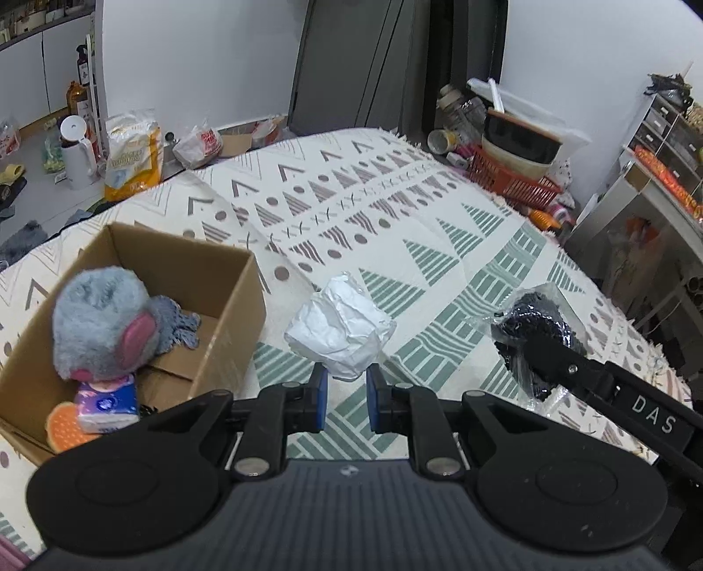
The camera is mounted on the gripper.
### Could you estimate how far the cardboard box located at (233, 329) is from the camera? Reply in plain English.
It's 20.6 cm away.

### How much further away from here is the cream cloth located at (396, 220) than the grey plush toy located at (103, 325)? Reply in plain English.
Around 26.2 cm, I think.

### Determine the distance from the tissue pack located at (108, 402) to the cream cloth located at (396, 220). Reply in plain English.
Estimated: 39.7 cm.

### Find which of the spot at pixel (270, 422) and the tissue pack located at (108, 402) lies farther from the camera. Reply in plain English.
The tissue pack located at (108, 402) is farther.

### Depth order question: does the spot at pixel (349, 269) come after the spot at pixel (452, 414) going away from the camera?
yes

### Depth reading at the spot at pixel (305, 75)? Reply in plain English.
The depth is 132.1 cm.

